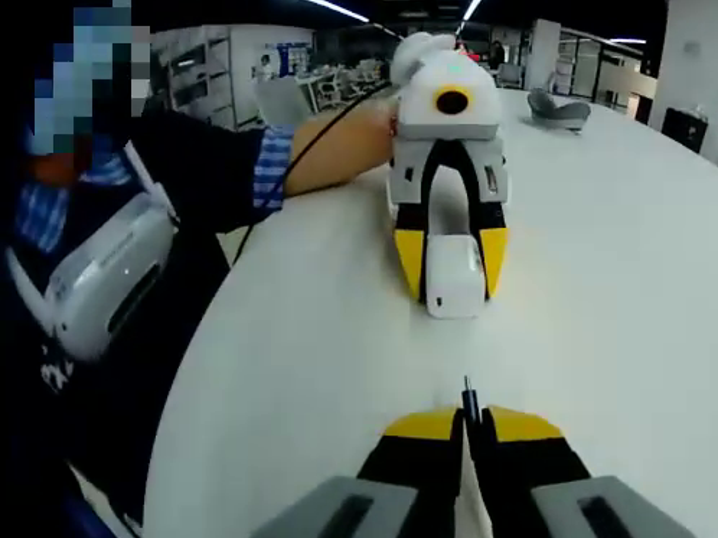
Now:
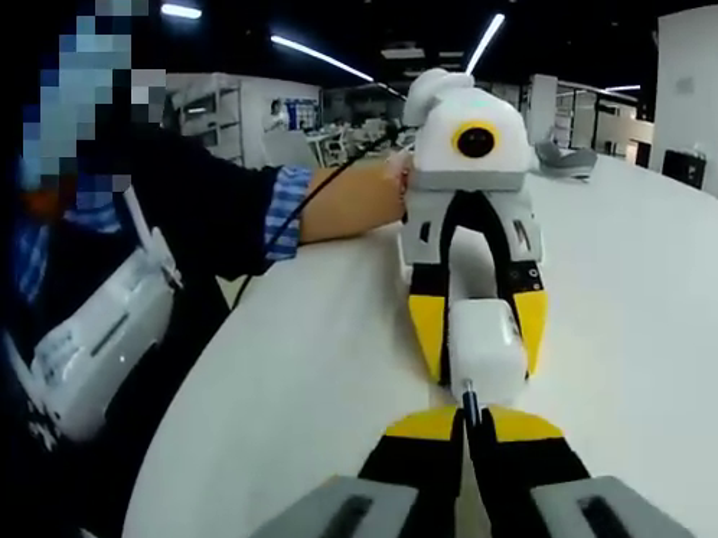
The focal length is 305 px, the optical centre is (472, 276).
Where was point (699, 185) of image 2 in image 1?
[698, 148]
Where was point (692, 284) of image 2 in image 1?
[670, 245]
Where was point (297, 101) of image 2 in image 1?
[290, 45]
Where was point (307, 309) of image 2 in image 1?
[304, 254]
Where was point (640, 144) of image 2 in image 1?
[642, 98]
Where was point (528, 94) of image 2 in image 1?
[530, 38]
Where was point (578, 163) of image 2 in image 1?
[572, 116]
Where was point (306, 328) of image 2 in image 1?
[303, 272]
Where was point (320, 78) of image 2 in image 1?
[314, 21]
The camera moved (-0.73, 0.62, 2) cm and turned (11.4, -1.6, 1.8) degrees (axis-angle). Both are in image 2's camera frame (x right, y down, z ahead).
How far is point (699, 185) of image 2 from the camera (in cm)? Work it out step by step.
Same point in image 1: (698, 148)
Lens distortion: too large to triangulate
Depth by eye ~ 210.1 cm
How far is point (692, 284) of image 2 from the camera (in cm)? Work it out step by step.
Same point in image 1: (670, 245)
Lens distortion: too large to triangulate
Depth by eye ~ 26.9 cm
